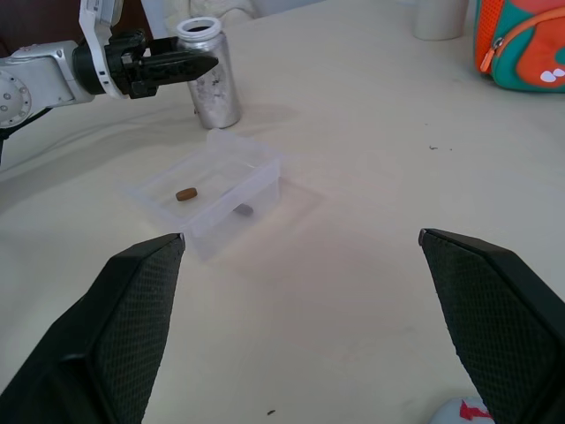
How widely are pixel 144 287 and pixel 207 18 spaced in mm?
372

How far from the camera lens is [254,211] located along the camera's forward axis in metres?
0.30

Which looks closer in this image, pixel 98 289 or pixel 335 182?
pixel 98 289

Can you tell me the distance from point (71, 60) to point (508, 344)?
0.41 meters

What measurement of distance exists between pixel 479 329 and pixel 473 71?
49.1 cm

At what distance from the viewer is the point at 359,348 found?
0.643ft

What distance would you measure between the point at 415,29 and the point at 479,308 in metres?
0.63

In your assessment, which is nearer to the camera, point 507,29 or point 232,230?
point 232,230

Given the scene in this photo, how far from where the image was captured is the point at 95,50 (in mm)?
325

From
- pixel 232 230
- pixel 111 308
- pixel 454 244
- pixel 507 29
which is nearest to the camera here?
pixel 111 308

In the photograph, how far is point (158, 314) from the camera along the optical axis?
0.267 feet

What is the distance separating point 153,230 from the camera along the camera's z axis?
0.30 m

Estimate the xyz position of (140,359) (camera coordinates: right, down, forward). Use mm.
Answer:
(-28, 30, 71)

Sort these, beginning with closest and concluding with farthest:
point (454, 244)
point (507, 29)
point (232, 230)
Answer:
point (454, 244), point (232, 230), point (507, 29)

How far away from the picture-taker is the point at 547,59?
0.36 metres

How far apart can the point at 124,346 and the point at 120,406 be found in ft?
0.03

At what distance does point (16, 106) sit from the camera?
0.34 meters

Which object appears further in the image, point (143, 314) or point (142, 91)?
point (142, 91)

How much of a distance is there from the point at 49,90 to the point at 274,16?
2.026 ft

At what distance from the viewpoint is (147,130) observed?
439mm

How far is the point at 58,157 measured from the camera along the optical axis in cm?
41.5

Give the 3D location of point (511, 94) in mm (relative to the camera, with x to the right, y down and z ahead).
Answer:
(270, -134, 399)

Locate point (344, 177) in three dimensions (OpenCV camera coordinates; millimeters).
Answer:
(62, -31, 323)
